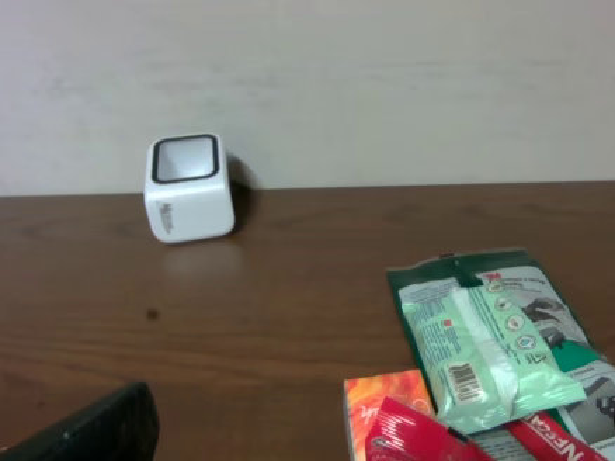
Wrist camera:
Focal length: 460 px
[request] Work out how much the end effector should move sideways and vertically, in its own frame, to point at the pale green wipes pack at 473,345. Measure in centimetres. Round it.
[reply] The alignment correction needed for the pale green wipes pack at 473,345 in the gripper's frame is 6cm right and 10cm down.
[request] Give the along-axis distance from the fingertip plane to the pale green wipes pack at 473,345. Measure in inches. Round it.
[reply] The remaining forward travel before the fingers are even with the pale green wipes pack at 473,345 is 7in.
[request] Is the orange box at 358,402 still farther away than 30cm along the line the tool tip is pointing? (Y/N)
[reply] N
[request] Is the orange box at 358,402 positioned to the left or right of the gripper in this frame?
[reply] The side of the gripper that the orange box at 358,402 is on is the left.
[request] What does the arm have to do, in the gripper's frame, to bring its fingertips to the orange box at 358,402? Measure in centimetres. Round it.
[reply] The fingertips will meet the orange box at 358,402 after a gripper-frame move of 1cm left, 12cm down and 14cm forward.
